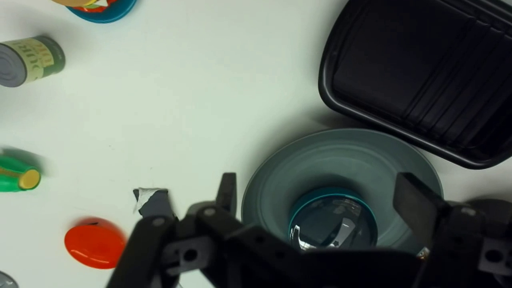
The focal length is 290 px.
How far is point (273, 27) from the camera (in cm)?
31.8
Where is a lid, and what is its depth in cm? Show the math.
Position in the image: (13, 70)
Opposite edges: (13, 50), (13, 87)
Size in pixels = 87 - 50 = 37 px
True size ≈ 3.8 cm
Distance = focal length × true size / size in pixels = 290 × 3.8 / 37 = 29.8 cm
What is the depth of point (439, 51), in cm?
30.9
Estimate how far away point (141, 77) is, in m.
0.351
